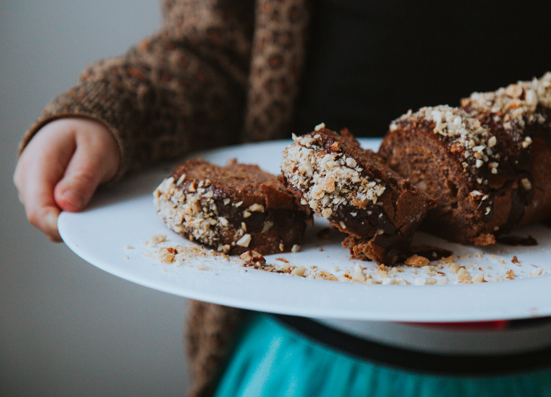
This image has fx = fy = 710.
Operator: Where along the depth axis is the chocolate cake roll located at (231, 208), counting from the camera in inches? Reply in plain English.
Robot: 13.6 inches from the camera.
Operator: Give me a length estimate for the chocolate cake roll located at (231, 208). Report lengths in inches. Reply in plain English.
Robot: Around 3.0 inches long.
